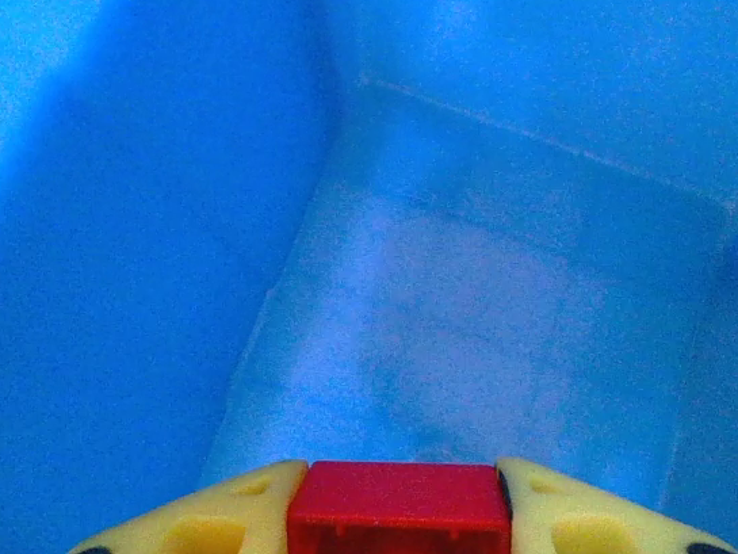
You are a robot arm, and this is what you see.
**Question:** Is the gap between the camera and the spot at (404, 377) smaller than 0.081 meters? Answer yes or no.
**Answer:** no

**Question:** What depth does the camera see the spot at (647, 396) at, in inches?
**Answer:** 6.1 inches

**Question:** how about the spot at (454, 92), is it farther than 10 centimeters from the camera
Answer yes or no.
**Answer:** yes

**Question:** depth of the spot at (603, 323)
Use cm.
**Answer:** 15.9 centimeters

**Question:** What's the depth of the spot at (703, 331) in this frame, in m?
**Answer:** 0.155 meters

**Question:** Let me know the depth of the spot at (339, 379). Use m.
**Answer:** 0.155 meters

